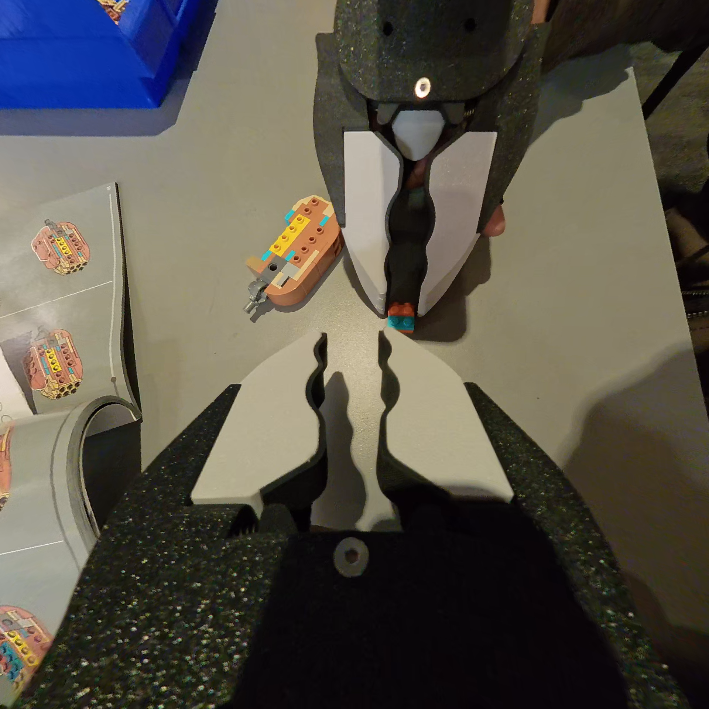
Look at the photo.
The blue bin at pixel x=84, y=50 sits 0.22 m from the camera.
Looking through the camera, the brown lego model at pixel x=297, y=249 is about 0.19 m away.
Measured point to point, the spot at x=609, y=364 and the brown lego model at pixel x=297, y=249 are 0.20 m apart.
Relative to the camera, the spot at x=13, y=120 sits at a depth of 0.27 m.
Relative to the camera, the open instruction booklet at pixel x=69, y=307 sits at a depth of 0.20 m.
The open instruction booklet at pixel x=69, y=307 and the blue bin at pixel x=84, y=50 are 0.19 m apart.
